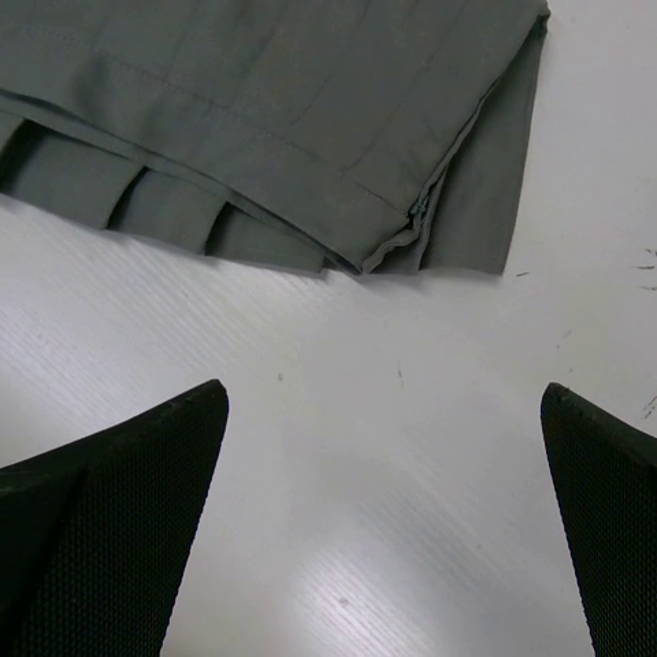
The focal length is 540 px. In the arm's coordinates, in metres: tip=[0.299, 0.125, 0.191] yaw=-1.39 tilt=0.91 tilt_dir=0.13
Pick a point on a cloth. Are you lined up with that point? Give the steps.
Cloth: at (311, 136)
Spot straight below the gripper: (375, 367)
Offset right in the image ≈ -0.038 m
Offset up in the image ≈ 0.134 m
Image right, in the arm's axes = (cos(yaw), sin(yaw)) = (cos(-1.39), sin(-1.39)) = (0.180, -0.984)
Image up, in the arm's axes = (-sin(yaw), cos(yaw)) = (0.984, 0.180)
Move = offset right × image right + offset up × image up = -0.038 × (0.180, -0.984) + 0.134 × (0.984, 0.180) = (0.125, 0.062) m
New position = tip + move = (0.299, 0.125) + (0.125, 0.062) = (0.424, 0.187) m
Length of the move = √(0.125² + 0.062²) = 0.140 m
Lined up (within 0.02 m)? 0.140 ≥ 0.02, so no
